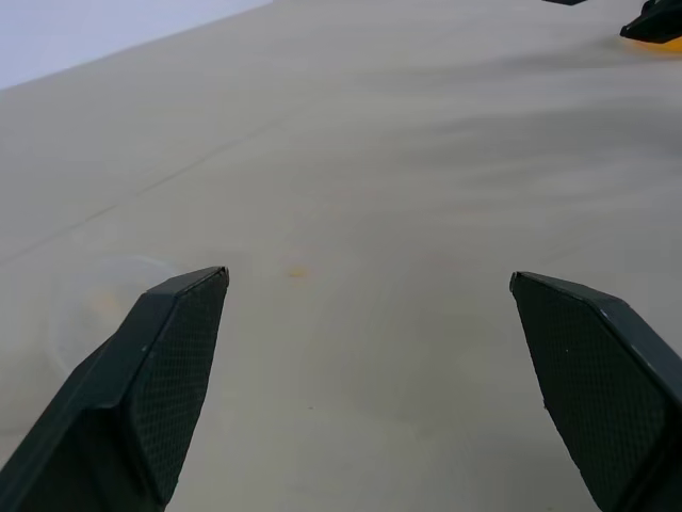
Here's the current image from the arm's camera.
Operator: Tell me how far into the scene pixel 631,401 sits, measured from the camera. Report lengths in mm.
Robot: 62 millimetres
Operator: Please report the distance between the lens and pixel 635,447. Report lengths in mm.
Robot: 62 millimetres
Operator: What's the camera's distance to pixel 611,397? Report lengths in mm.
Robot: 66 millimetres
